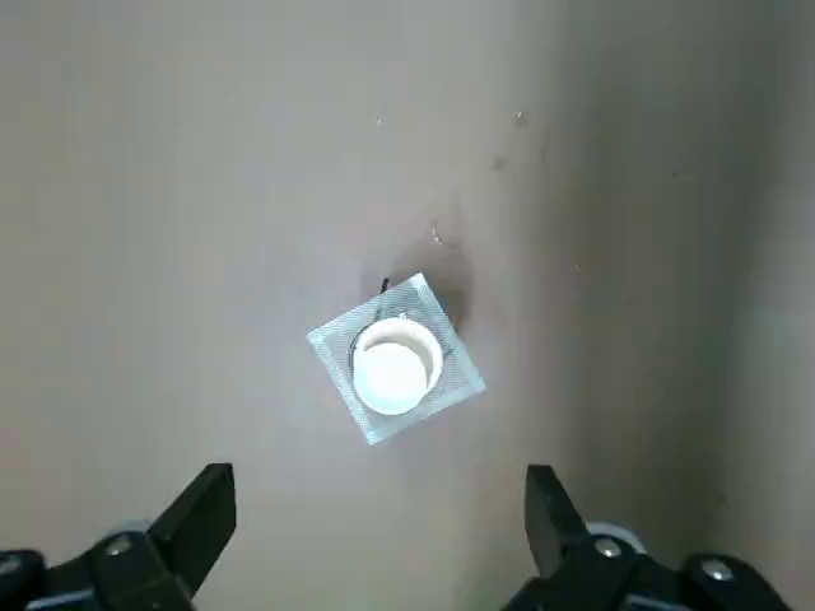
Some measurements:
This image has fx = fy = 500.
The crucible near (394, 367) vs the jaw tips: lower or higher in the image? higher
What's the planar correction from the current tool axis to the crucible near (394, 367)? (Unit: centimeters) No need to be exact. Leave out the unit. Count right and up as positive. [-1, -4]
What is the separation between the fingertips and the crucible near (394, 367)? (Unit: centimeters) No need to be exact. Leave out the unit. 29
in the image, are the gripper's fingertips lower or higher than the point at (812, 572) higher
